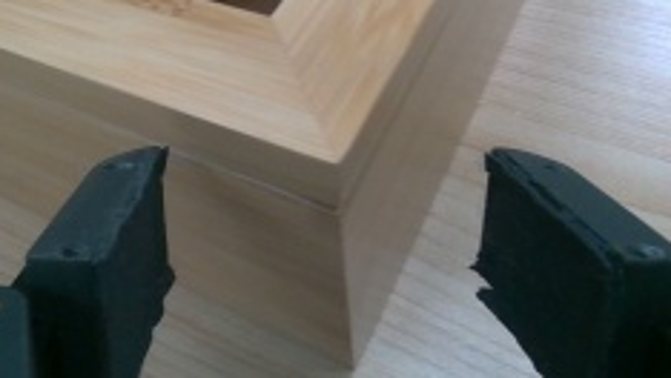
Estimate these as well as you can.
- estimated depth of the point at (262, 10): 18 centimeters.
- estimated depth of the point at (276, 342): 16 centimeters.
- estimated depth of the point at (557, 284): 8 centimeters.
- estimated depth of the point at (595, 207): 8 centimeters.
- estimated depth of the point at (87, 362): 7 centimeters.
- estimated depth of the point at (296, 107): 9 centimeters.
